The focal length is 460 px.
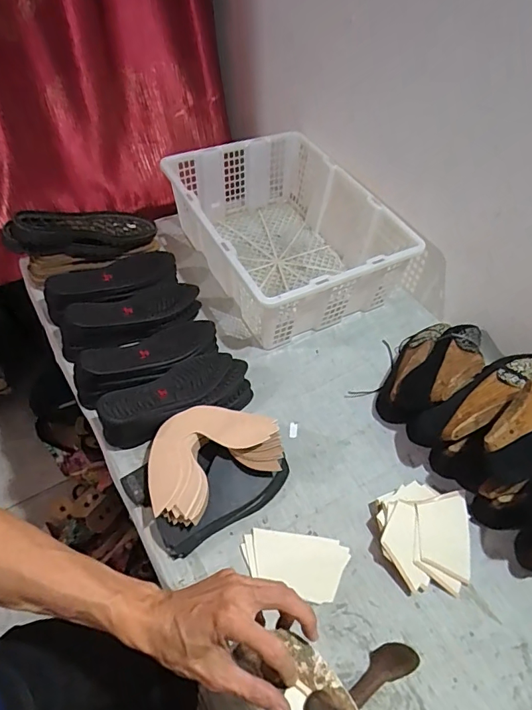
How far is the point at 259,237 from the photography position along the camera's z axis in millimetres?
1052

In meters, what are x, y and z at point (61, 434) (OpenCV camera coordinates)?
(-0.662, 0.256, 1.495)

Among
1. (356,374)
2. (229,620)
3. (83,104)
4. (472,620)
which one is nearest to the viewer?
(229,620)

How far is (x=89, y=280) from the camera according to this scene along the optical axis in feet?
2.812

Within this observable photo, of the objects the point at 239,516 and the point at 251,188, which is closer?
the point at 239,516

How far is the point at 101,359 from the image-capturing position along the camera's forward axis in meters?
0.737

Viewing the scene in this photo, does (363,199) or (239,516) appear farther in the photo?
(363,199)

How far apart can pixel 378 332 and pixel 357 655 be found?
0.545 meters

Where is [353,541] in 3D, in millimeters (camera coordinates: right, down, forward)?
(124, 265, 659)

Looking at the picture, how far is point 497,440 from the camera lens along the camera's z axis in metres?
0.598

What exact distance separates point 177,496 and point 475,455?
1.427 ft

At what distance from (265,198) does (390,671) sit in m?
0.968

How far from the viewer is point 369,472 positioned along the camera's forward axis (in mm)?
729

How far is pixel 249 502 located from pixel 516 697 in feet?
1.306

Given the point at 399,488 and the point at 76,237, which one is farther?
the point at 76,237

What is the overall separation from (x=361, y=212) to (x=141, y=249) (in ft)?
1.507

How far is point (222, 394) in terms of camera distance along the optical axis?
2.463 feet

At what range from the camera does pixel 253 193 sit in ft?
3.651

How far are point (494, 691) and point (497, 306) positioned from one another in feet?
1.941

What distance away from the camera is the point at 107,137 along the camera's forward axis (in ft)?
3.401

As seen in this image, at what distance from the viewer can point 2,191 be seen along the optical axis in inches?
40.95

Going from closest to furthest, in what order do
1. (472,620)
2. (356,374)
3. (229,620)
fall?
(229,620) < (472,620) < (356,374)

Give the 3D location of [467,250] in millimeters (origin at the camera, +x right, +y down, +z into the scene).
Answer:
(354, -184, 812)
